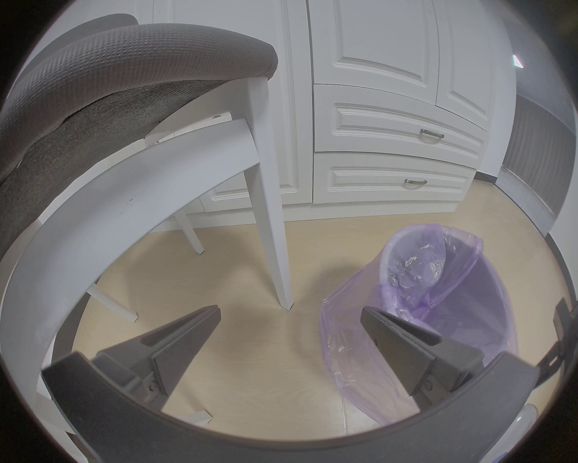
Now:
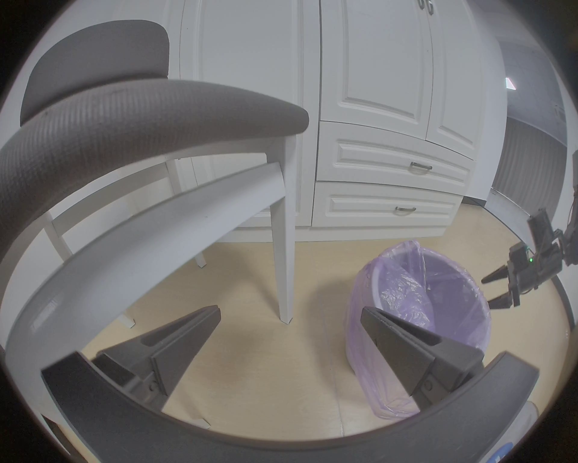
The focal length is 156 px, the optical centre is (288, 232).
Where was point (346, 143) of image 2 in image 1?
[346, 107]
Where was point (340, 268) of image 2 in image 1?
[345, 247]
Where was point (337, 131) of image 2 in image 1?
[335, 94]
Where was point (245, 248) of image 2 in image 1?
[244, 231]
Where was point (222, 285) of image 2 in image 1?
[221, 271]
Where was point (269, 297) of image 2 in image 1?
[269, 281]
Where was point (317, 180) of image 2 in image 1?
[315, 151]
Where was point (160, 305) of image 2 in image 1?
[161, 296]
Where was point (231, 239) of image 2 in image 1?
[226, 222]
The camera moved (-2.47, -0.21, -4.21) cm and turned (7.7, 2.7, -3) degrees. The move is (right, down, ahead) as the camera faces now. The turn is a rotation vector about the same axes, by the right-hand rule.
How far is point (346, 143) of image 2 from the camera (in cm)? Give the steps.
Match in image 1: (346, 107)
Lens distortion: too large to triangulate
Depth by eye ≈ 41.5 cm
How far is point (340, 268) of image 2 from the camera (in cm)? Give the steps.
Match in image 1: (345, 247)
Lens distortion: small
With the camera's turn undone = (345, 247) rotated by (-7.7, -2.7, 3) degrees = (337, 271)
Parallax in x = 337 − 340 = -3 px, too small to triangulate
Depth by eye ≈ 53.4 cm
